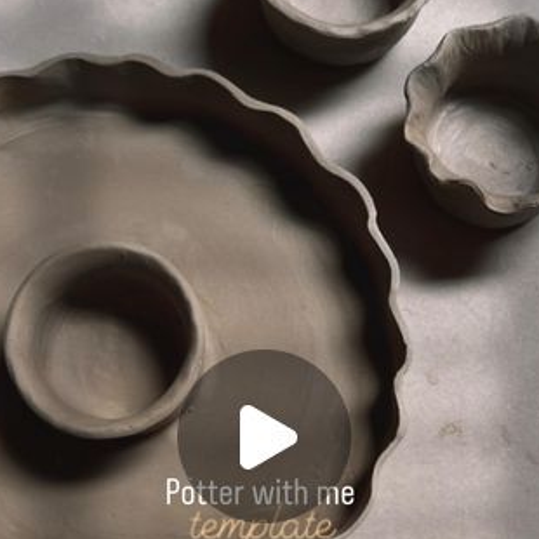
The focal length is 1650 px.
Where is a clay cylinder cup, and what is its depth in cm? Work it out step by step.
Pixel: (105, 341)
Endpoints: (4, 341), (204, 341)
Span in the image = 204 - 4 = 200 px
Actual span ~ 8.5 cm
Distance = focal length * actual span / span in the image = 1650 * 8.5 / 200 = 70.1 cm
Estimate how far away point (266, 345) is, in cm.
70.0
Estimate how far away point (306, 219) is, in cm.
71.0
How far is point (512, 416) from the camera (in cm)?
74.8
